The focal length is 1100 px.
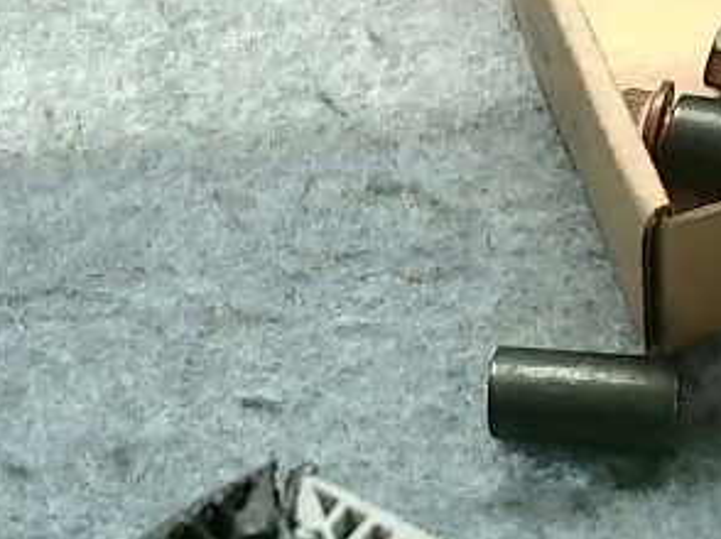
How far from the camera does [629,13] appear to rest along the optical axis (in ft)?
0.84

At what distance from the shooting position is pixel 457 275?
9.29 inches

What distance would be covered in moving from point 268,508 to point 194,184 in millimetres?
157

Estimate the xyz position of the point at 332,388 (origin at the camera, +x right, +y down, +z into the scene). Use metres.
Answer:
(-0.006, 0.025, 0.230)

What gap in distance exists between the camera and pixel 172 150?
10.76 inches

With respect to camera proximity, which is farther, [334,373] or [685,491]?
[334,373]

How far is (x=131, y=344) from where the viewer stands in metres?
0.25

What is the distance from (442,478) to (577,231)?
2.38 inches

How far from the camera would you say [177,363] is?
9.55 inches

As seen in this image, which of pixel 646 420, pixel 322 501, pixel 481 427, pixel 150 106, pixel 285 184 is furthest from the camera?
pixel 150 106

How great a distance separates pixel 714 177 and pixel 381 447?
84mm

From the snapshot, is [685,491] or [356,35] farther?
[356,35]

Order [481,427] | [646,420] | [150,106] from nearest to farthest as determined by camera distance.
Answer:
1. [646,420]
2. [481,427]
3. [150,106]

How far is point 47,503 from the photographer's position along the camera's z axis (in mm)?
234

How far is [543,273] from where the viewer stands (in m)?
0.23

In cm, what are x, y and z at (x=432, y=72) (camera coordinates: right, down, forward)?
(1.7, -4.7, 26.5)

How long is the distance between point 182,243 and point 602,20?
4.28 inches

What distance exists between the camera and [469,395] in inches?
8.72

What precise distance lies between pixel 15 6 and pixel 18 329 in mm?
106

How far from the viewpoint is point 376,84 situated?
267mm

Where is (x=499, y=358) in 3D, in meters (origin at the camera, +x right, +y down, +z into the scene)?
(0.026, 0.017, 0.206)

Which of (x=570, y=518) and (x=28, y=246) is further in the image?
(x=28, y=246)

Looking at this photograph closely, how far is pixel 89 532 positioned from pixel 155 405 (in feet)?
0.10
